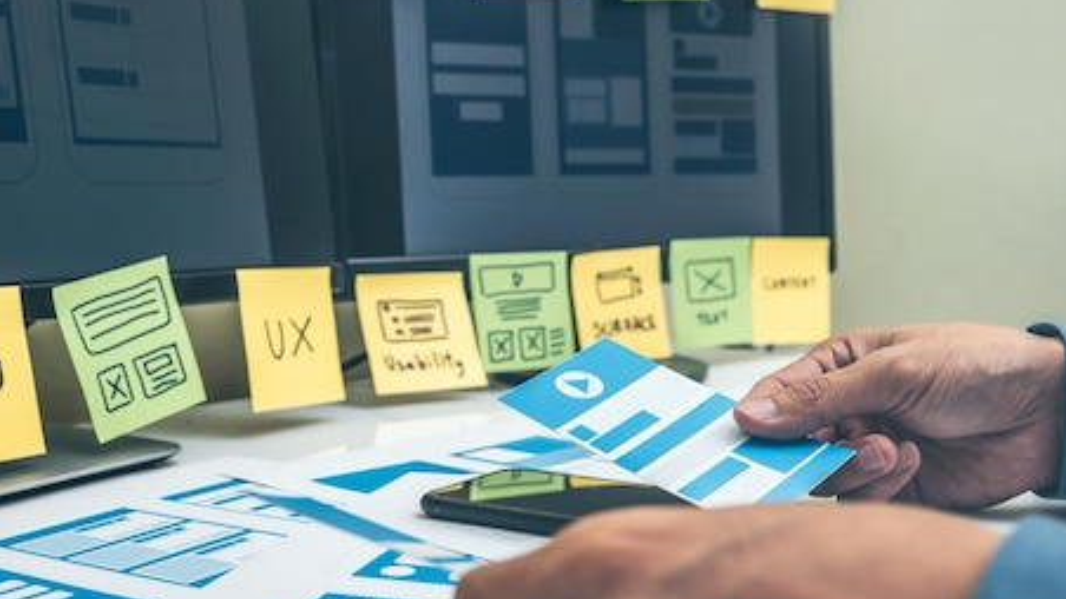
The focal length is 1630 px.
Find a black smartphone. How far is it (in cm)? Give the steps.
Location: (538, 498)
Edges: (420, 503), (692, 503)
Size in pixels = 692 - 420 = 272 px
True size: about 11.2 cm
Distance from the camera = focal length * true size / size in pixels = 1630 * 11.2 / 272 = 67.1 cm
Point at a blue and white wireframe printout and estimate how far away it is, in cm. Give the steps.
Location: (670, 430)
Edges: (524, 383), (817, 482)
Size in pixels = sqrt((817 - 524)^2 + (482 - 383)^2) = 309 px
True size: about 12.7 cm
Distance from the camera = focal length * true size / size in pixels = 1630 * 12.7 / 309 = 67.0 cm
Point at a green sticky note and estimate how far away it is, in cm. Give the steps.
Location: (128, 347)
Edges: (109, 272), (149, 423)
Size in pixels = sqrt((149 - 109)^2 + (423 - 272)^2) = 156 px
True size: about 7.5 cm
Distance from the camera = focal length * true size / size in pixels = 1630 * 7.5 / 156 = 78.4 cm
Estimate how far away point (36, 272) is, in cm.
75.4
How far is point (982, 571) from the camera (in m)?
0.45
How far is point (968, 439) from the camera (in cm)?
72.0
